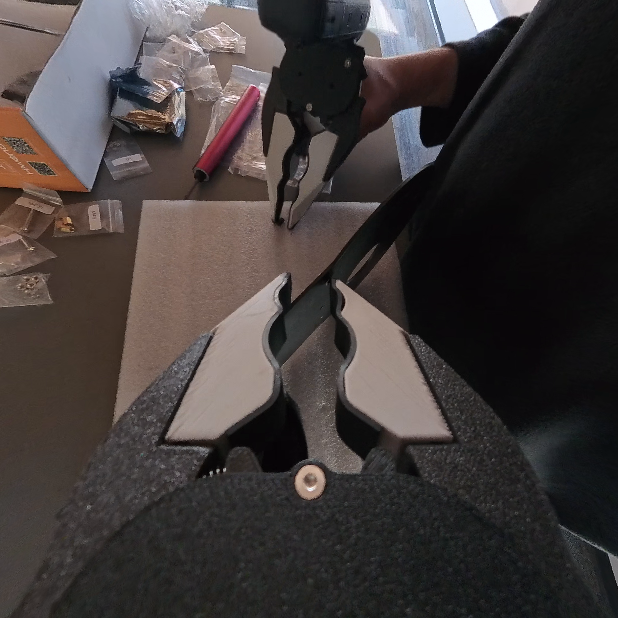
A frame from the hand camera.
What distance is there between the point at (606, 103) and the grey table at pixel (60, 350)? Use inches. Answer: 15.7 inches
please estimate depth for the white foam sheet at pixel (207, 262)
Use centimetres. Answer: 28.6 centimetres
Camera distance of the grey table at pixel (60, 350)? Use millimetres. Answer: 244 millimetres
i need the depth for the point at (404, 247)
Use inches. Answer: 12.7 inches
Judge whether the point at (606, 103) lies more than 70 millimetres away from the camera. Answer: Yes
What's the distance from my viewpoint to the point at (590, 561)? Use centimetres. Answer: 115.4 centimetres
